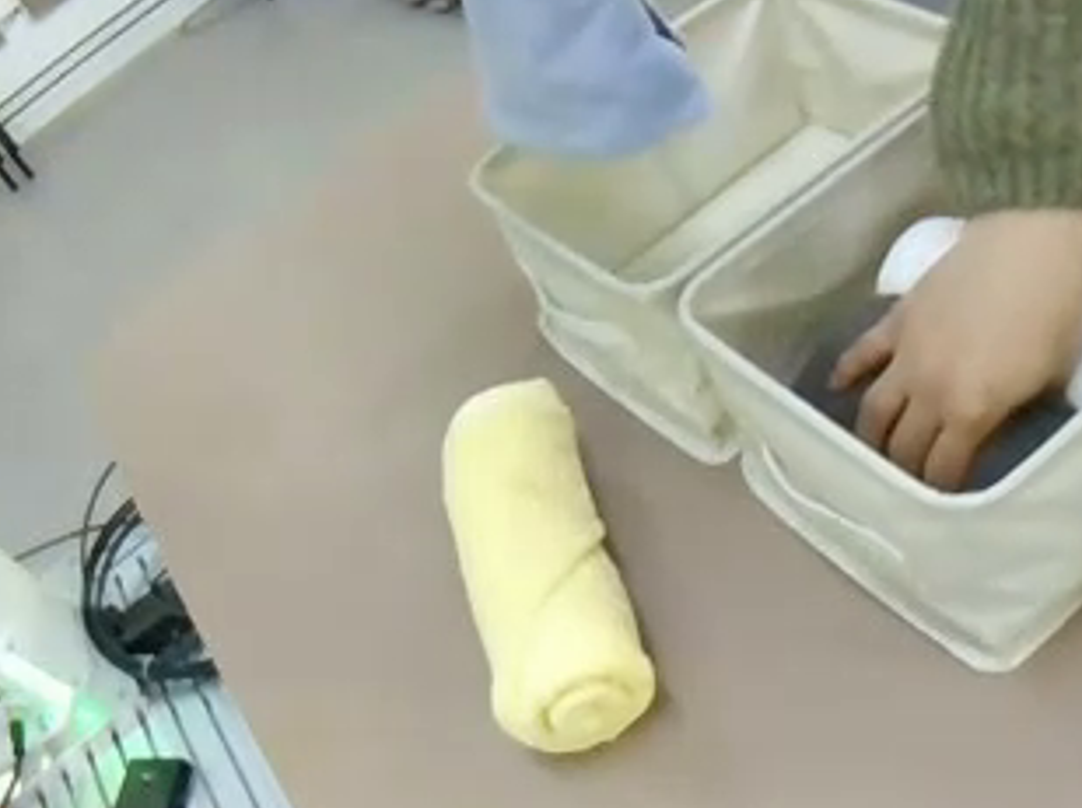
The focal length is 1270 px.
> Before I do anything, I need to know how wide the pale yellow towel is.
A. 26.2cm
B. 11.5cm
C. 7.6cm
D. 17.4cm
C
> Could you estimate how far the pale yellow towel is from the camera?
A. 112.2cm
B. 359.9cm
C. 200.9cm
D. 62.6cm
D
